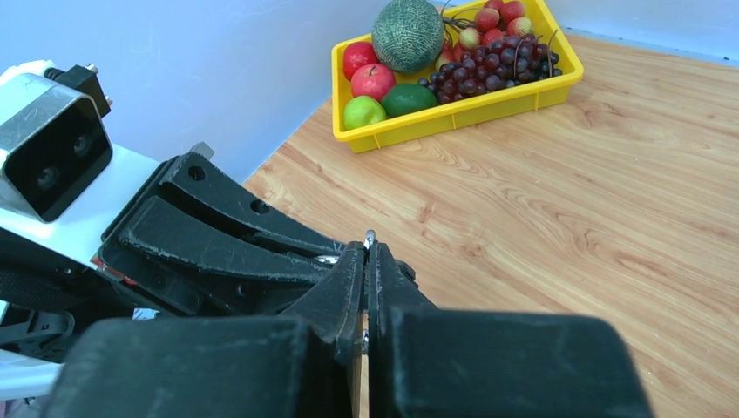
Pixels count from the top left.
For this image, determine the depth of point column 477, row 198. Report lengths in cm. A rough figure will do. Looking through the camera, point column 477, row 198 is about 53 cm away.
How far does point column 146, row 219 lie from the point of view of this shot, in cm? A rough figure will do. In this image, the depth of point column 146, row 219 is roughly 15 cm.
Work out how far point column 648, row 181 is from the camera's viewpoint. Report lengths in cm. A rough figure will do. Along the camera's viewing axis, point column 648, row 181 is 47 cm out.
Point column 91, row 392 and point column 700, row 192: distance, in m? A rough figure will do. Point column 700, row 192 lies at a distance from point column 91, row 392 of about 0.59 m.
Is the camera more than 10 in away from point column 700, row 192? Yes.
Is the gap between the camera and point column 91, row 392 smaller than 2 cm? No.
